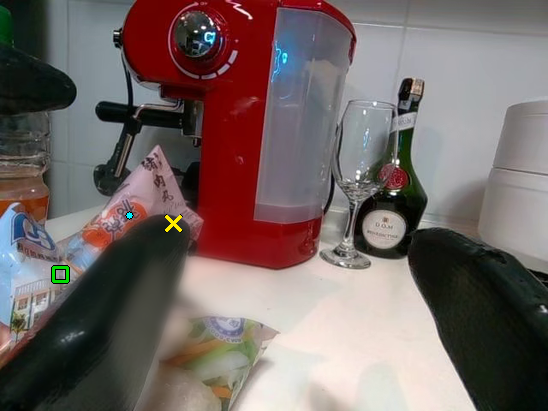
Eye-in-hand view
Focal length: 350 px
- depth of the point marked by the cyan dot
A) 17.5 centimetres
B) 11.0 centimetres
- A
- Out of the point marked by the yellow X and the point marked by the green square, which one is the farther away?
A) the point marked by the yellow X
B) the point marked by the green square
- B
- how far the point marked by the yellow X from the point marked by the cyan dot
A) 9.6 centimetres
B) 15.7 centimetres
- A
